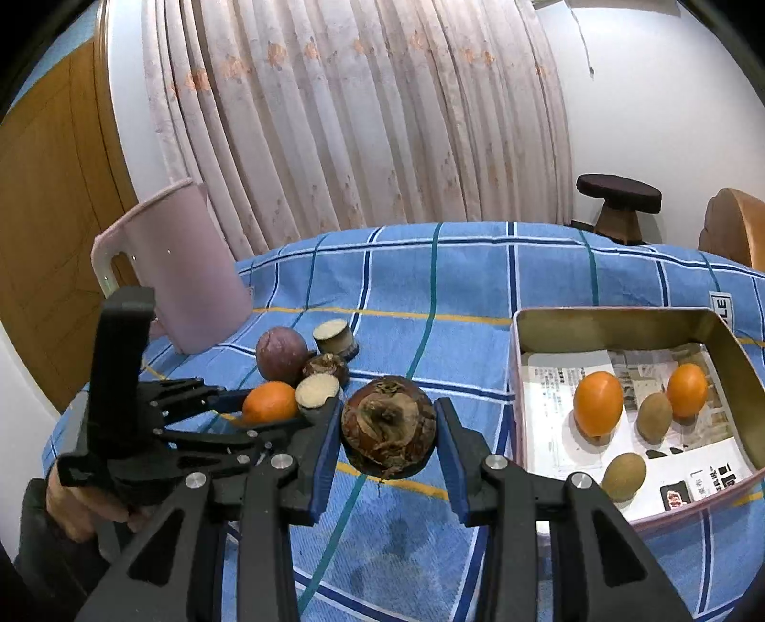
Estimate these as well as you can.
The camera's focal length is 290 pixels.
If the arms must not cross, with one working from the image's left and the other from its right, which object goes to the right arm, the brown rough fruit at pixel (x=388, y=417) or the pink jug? the brown rough fruit
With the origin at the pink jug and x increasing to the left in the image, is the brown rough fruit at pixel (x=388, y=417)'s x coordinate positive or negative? negative
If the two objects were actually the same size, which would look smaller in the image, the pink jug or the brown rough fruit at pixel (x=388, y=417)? the pink jug
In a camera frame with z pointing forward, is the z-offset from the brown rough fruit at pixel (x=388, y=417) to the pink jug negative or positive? positive
